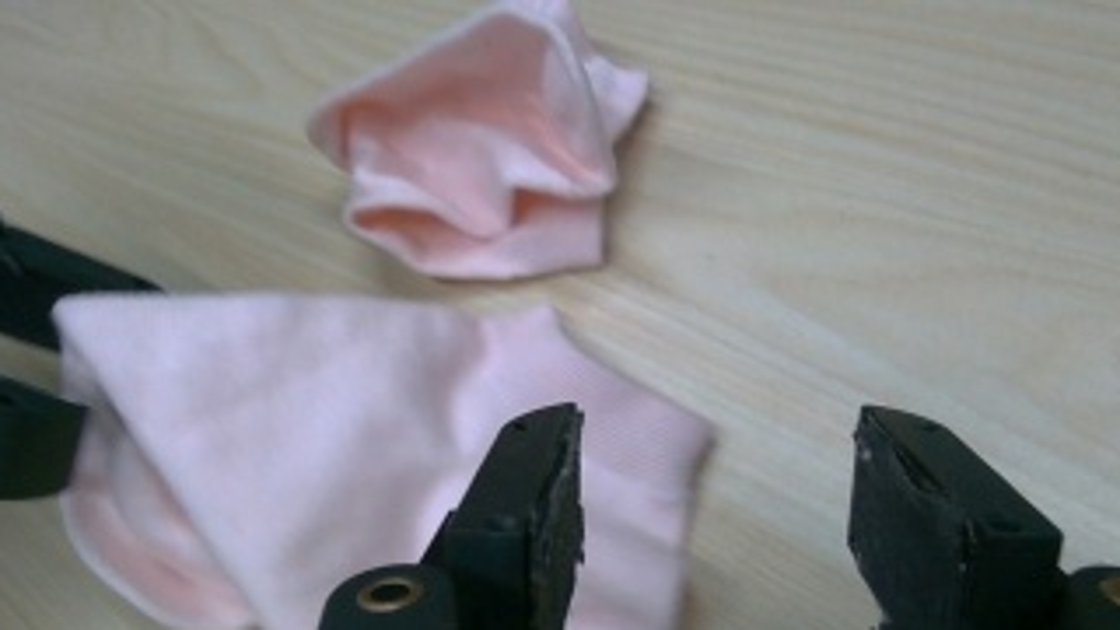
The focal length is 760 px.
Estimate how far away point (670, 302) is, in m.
0.186
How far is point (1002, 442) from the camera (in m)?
0.153
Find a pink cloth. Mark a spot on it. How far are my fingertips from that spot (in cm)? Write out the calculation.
Where the fingertips would meet: at (713, 463), depth ≈ 11.2 cm
Pink cloth: at (470, 134), depth ≈ 19.5 cm
Ahead = object depth − fingertip depth = 19.5 − 11.2 = 8.3 cm
Right of the fingertips ≈ -5.6 cm
Down from the fingertips ≈ -8.0 cm
Straight-line distance = √(ahead² + right² + down²) = √(8.3² + (-5.6)² + (-8.0)²) = 12.8 cm
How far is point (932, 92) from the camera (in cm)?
19.9
